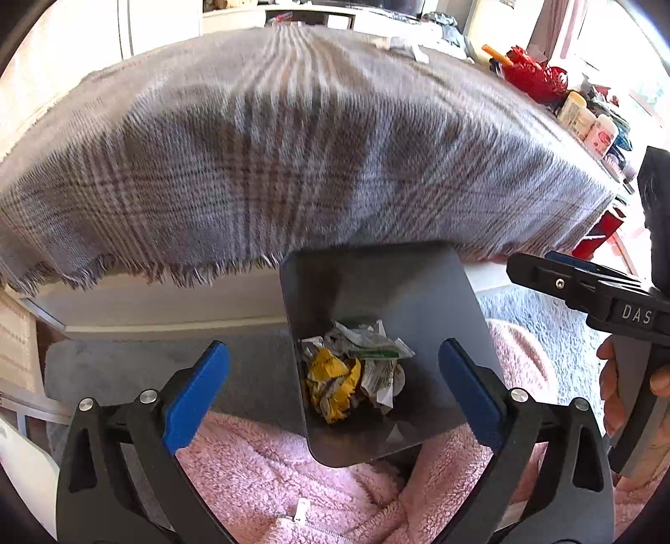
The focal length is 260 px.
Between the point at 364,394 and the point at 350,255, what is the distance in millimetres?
212

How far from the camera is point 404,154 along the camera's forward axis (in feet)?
0.47

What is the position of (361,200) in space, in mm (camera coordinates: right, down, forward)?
(17, -48, 174)

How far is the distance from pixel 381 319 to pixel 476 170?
28.1 centimetres

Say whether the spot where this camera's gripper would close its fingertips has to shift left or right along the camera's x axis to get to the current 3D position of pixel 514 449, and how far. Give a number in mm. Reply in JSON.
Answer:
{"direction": "right", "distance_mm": 45}

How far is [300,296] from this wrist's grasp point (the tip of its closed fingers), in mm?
94

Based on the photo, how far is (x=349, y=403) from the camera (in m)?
0.30

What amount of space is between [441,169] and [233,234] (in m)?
0.15

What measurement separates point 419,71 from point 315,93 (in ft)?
0.47

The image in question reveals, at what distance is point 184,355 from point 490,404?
17.16 inches

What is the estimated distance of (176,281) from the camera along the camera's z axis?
0.20 m

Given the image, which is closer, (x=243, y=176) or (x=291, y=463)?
(x=243, y=176)

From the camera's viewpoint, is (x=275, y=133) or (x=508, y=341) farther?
(x=508, y=341)

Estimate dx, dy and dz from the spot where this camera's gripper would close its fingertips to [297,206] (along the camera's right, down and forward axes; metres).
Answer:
(-0.026, -0.077, 0.038)

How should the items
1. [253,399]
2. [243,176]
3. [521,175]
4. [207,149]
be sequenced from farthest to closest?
1. [253,399]
2. [521,175]
3. [243,176]
4. [207,149]

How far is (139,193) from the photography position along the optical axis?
4.60 inches

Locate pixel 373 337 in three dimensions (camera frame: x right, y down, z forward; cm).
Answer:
(5.3, 9.8, 35.9)

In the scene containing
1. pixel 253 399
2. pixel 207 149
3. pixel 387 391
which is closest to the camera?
pixel 207 149

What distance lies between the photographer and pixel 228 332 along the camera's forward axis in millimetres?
383

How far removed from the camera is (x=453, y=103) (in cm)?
13.3

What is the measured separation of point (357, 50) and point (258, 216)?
7.98 inches

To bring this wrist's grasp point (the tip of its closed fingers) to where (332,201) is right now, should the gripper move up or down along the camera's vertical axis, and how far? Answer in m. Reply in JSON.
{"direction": "up", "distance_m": 0.080}

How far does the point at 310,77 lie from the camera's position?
116 millimetres

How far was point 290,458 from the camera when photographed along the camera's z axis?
0.21 meters

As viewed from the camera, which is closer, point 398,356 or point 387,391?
point 387,391

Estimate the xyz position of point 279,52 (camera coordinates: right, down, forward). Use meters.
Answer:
(-0.049, -0.186, 0.158)

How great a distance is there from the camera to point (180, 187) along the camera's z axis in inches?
4.93
